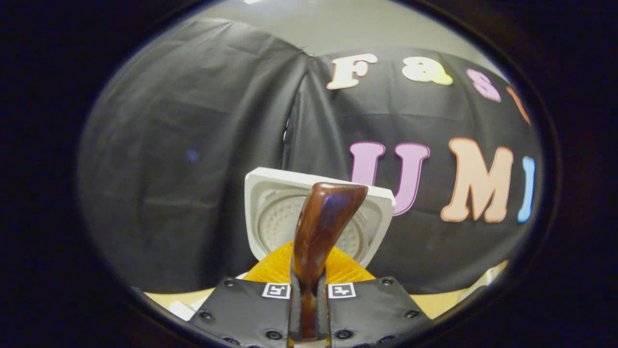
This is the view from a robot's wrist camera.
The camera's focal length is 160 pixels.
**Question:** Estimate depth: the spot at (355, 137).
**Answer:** 60.3 cm

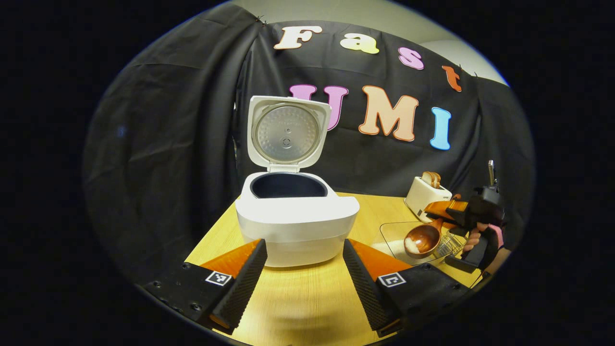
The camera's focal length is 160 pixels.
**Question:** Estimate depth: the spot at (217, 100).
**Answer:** 53.6 cm

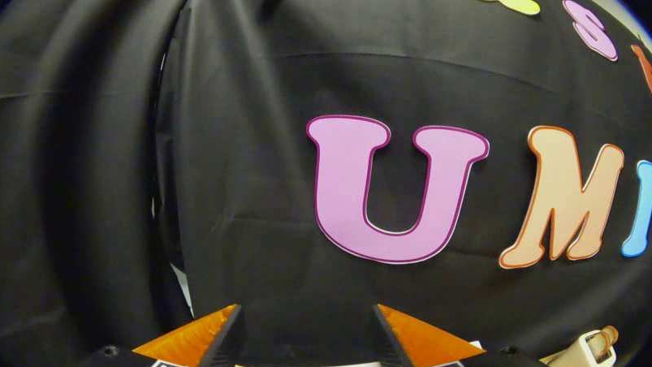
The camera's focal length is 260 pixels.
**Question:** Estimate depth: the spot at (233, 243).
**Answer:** 43.9 cm

